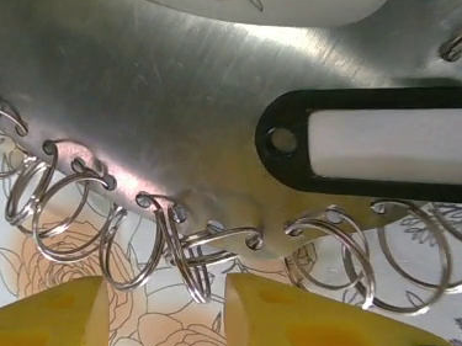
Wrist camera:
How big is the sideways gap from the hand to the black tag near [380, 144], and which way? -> right 4.2 centimeters
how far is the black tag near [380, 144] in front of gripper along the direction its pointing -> approximately 1.4 centimeters
